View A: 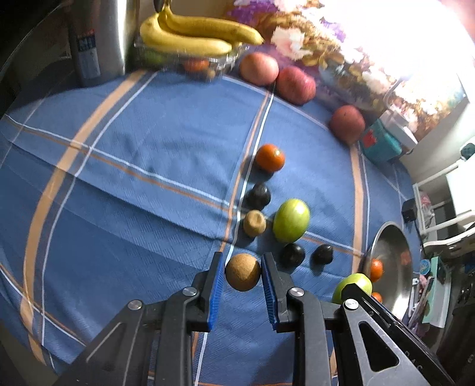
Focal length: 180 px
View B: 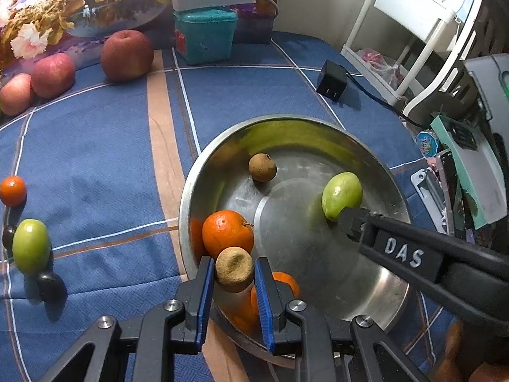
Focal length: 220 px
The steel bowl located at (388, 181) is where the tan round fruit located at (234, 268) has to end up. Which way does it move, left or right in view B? Right
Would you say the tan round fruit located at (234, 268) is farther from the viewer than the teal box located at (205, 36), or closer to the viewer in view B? Closer
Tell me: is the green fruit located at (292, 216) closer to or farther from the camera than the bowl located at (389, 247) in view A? Closer
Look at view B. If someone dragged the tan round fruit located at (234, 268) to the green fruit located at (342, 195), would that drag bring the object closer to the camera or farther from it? Farther
